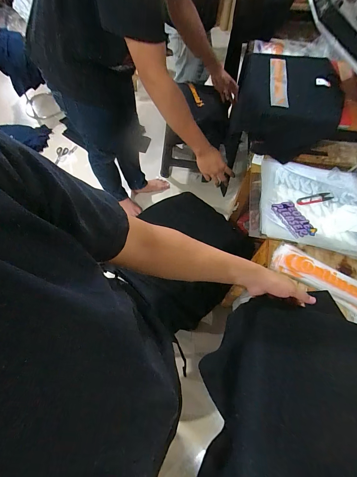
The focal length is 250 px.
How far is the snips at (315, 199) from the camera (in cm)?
78.5
